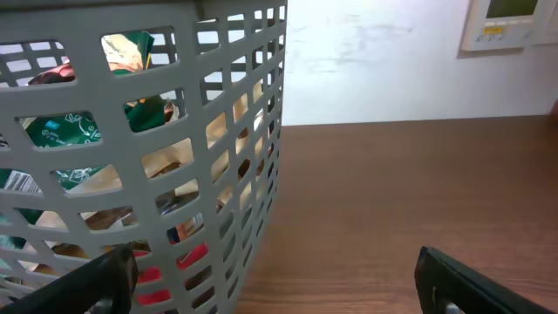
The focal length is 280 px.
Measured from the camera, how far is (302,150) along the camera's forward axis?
0.518m

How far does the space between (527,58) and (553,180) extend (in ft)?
0.933

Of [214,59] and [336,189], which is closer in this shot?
[214,59]

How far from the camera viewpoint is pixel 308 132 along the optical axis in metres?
0.585

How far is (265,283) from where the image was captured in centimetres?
28.3

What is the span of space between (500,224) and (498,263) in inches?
2.69

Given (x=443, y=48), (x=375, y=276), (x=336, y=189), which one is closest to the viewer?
(x=375, y=276)

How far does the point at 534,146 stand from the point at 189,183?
60.3 cm

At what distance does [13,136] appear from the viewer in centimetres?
9.7

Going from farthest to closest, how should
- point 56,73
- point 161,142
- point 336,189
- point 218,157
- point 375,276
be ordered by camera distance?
1. point 336,189
2. point 375,276
3. point 56,73
4. point 218,157
5. point 161,142

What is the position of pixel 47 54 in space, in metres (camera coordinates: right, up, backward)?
(-0.316, 0.141, -0.387)

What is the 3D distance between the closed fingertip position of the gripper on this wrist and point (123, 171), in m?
0.069

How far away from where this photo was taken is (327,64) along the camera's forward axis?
56.3 cm

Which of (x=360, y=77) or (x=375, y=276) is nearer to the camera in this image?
(x=375, y=276)

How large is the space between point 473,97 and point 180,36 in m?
0.662

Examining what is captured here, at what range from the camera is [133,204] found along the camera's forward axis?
0.402ft

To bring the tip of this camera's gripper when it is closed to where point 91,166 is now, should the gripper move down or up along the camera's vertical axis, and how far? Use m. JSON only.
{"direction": "up", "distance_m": 0.031}

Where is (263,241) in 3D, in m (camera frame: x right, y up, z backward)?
(-0.015, -0.099, -0.332)

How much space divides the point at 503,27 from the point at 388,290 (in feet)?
1.747

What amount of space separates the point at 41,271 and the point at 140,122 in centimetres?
13.6

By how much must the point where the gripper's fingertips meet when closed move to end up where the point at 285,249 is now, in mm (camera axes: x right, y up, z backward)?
(10, -70, -224)

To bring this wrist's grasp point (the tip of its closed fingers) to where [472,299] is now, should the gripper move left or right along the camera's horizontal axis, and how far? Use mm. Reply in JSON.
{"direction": "right", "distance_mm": 48}

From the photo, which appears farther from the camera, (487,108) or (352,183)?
(487,108)

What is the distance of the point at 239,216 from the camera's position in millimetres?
216

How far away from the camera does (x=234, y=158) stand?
0.184 meters

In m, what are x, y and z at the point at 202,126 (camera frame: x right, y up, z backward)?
(-0.035, 0.015, -0.136)

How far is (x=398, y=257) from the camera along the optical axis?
30.0 cm
